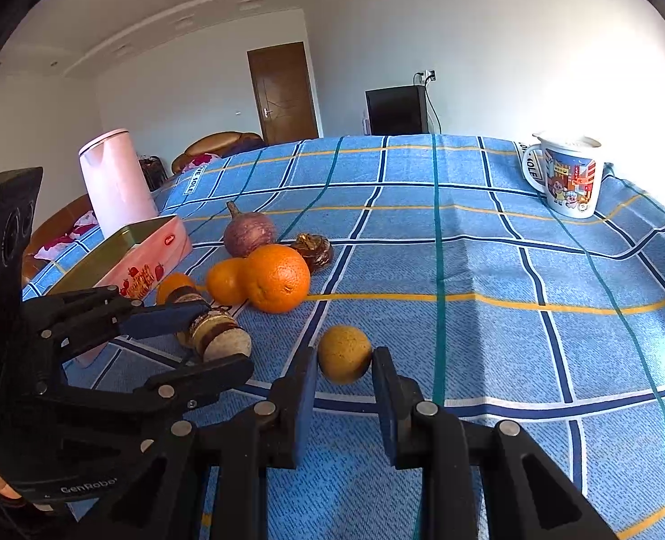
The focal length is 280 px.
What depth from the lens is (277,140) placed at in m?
4.064

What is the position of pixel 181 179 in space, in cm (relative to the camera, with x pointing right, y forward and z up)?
(-34.2, 54.1, 20.9)

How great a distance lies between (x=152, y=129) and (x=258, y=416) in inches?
187.01

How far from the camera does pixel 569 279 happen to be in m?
0.161

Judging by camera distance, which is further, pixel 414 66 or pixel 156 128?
pixel 156 128

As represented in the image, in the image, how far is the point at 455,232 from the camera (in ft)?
0.768

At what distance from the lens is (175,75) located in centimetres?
291.4

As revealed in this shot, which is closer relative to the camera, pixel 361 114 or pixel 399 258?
pixel 399 258

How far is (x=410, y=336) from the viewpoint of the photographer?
150 mm

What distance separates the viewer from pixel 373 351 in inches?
4.50

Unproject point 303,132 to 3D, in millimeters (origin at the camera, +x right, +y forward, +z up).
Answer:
(-488, 4131, 2250)

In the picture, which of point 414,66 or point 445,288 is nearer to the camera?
point 445,288

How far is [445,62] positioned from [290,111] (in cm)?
332.1

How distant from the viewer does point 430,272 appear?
0.633ft

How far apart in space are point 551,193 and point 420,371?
12.15 inches

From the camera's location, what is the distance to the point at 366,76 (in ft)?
6.964

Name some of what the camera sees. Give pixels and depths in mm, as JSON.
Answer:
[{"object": "printed mug", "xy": [567, 176], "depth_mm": 222}, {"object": "purple round root", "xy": [250, 235], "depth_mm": 231}, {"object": "pink kettle", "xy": [115, 183], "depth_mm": 390}, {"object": "small tan round fruit", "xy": [344, 354], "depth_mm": 113}, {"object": "brown banded cylinder", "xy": [219, 332], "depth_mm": 136}, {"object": "dark brown fruit", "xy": [314, 249], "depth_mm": 219}]
